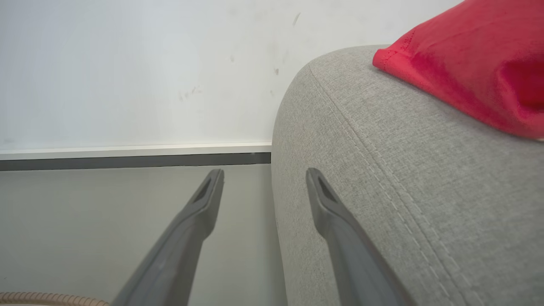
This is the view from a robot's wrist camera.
- camera range to pixel <480, 292>: 6.8 centimetres
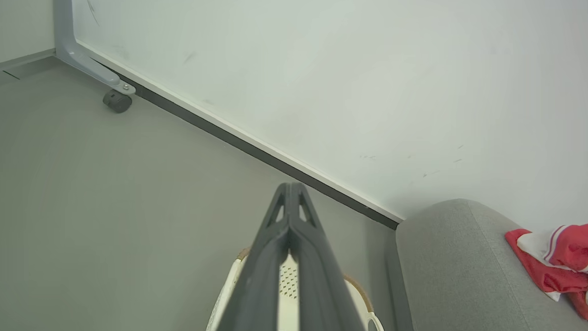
- camera range to pixel <383, 302>: 66.3 centimetres
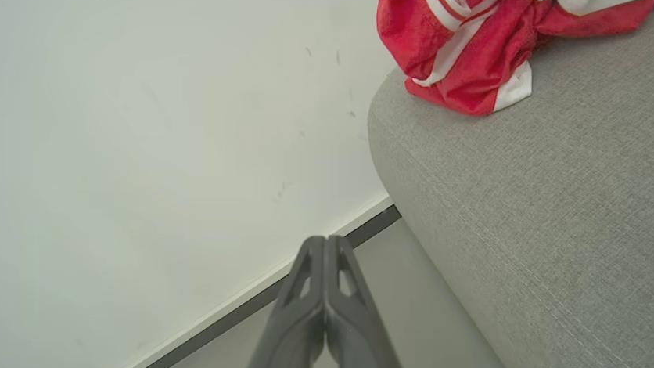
- camera range to pixel <514, 257>: 23.5 centimetres
